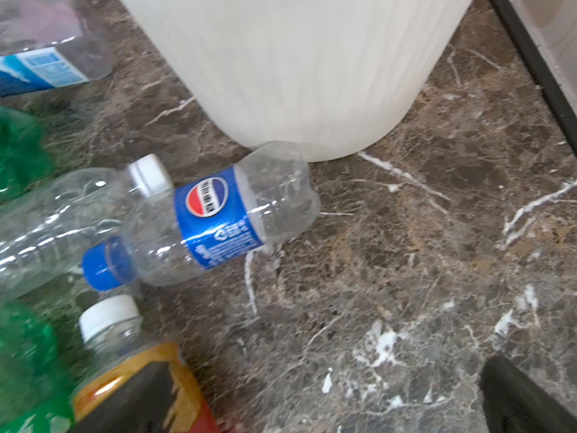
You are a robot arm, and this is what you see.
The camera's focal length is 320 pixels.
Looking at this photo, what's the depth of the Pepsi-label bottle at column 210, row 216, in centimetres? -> About 20.6 centimetres from the camera.
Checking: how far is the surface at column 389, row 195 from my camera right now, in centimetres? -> Somewhere near 25.4 centimetres.
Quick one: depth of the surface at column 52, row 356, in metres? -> 0.230 metres from the camera.
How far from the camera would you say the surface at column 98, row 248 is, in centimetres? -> Approximately 23.0 centimetres.
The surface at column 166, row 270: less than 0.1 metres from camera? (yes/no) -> No
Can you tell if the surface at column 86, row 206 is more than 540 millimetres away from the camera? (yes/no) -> No
